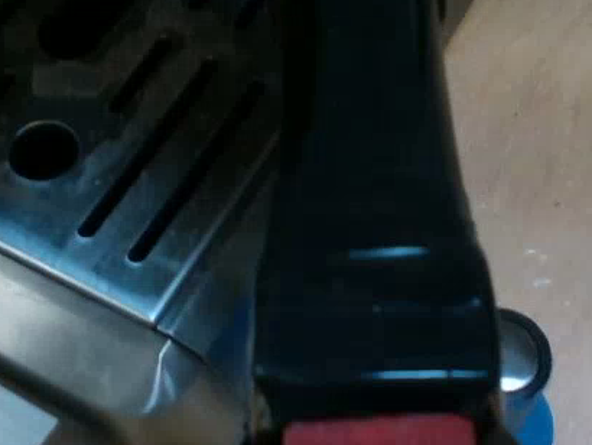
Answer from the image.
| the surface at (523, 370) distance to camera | 200 mm |
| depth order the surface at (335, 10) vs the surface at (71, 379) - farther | The surface at (71, 379) |
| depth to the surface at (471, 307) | 92 mm |
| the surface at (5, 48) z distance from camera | 269 mm |
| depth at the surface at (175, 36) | 270 mm |
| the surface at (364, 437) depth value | 86 mm |
